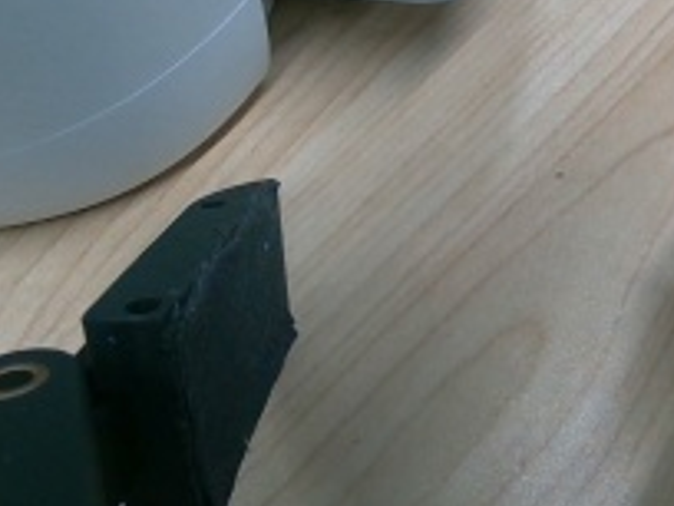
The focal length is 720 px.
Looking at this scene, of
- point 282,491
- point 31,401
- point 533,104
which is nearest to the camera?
point 31,401

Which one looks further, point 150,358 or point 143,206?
point 143,206

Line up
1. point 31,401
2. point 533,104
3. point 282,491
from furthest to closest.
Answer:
point 533,104 > point 282,491 > point 31,401

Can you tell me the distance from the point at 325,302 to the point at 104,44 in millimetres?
45

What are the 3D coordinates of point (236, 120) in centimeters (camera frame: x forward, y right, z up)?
(12.5, -1.6, 2.2)

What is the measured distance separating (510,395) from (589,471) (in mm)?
15

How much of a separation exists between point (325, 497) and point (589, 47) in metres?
0.087

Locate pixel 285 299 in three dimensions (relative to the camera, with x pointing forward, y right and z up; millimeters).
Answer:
(100, -6, -6)

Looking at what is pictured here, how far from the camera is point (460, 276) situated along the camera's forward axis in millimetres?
107

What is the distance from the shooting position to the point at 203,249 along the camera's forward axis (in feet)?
0.260

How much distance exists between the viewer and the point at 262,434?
0.333 feet

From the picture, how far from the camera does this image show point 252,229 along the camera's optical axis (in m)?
0.087

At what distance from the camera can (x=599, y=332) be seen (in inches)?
3.93

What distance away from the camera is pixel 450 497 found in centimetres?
9.3

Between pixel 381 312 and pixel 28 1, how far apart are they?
5.8 cm

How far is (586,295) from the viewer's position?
0.102 metres

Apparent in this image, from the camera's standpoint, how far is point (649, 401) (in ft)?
0.309

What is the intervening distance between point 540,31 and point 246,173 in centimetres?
5.8

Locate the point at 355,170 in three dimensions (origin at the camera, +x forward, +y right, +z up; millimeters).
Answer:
(118, 3, 13)

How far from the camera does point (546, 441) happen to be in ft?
0.309

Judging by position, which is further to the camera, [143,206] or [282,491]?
[143,206]

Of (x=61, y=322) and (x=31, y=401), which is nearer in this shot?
(x=31, y=401)
